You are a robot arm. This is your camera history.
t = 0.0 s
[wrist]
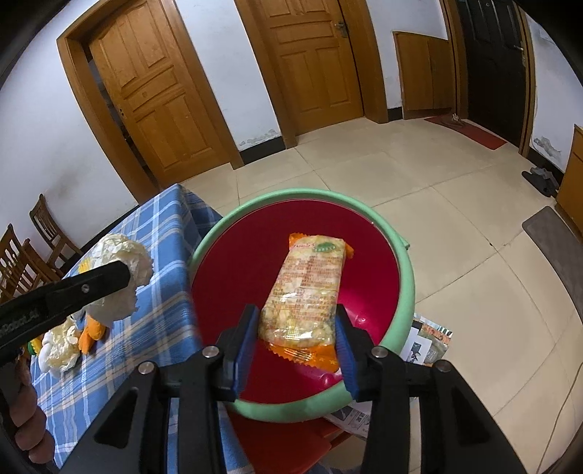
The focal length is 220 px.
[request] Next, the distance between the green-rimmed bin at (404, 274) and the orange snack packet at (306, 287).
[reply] Around 0.083 metres
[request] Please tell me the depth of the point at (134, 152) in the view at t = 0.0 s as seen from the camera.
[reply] Around 1.546 metres
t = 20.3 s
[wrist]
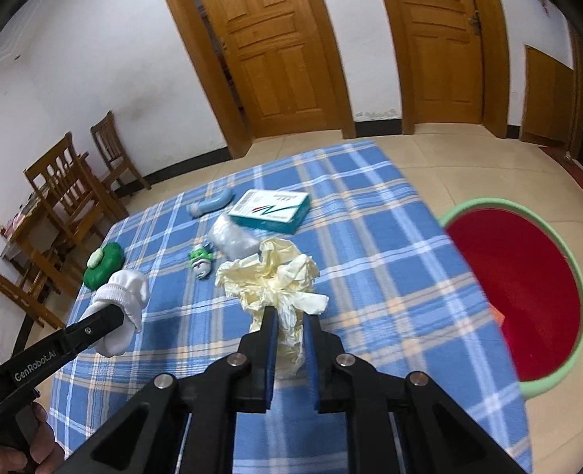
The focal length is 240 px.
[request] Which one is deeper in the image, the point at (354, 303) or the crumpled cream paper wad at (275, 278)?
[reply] The point at (354, 303)
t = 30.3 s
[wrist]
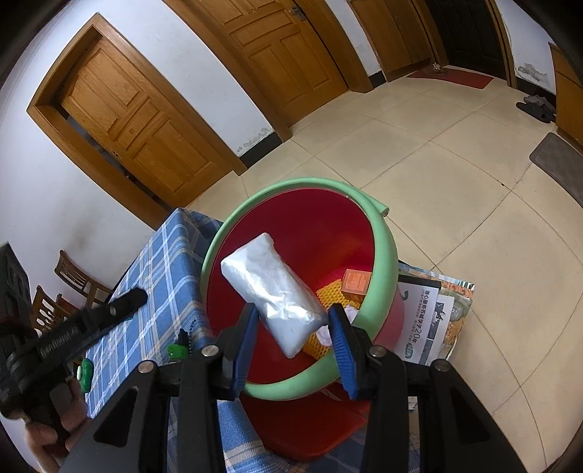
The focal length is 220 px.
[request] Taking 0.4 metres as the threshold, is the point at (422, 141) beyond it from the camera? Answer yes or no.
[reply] Yes
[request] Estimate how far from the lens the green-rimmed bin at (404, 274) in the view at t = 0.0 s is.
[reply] Around 0.156 metres
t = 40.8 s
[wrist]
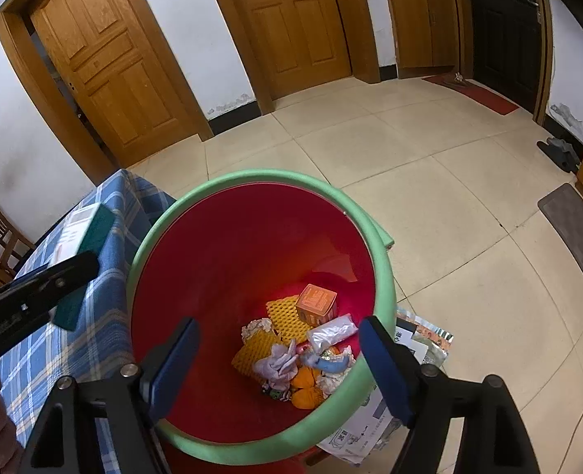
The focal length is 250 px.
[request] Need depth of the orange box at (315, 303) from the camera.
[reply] Around 0.345 metres
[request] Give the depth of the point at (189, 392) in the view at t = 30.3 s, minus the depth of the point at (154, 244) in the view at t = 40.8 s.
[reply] -0.181 metres
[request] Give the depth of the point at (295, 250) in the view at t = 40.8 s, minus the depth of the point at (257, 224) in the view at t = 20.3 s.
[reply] 0.042 metres
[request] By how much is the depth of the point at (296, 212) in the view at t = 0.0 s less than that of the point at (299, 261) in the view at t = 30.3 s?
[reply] 0.102 metres
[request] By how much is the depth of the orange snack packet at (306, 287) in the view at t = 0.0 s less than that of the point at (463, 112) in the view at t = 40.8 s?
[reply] 1.053 metres
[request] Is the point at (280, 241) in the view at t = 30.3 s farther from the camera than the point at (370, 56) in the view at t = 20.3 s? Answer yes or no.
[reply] No
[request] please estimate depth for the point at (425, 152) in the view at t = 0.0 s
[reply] Around 1.192 metres
